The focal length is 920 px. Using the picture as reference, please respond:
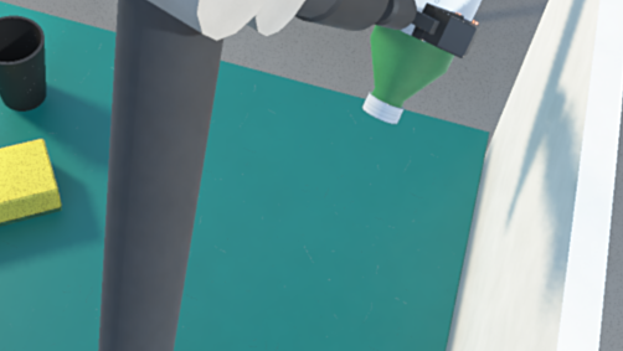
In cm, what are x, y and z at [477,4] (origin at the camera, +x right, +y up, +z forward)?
(12.4, 12.8, 68.9)

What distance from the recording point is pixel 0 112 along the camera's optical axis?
3.231 feet

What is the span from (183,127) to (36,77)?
1.969ft

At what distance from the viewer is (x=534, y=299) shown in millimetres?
546

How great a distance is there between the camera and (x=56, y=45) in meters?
1.046

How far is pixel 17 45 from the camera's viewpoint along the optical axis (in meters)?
0.975

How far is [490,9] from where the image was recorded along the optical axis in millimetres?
2232

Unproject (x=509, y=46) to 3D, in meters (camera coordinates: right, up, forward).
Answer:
(0.466, 0.304, 2.166)

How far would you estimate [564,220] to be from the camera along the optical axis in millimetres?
524

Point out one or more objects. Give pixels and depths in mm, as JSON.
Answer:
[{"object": "cup", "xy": [14, 45], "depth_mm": 974}]

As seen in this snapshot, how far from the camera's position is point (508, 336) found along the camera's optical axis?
0.599 meters

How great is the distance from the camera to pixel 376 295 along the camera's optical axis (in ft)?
2.945
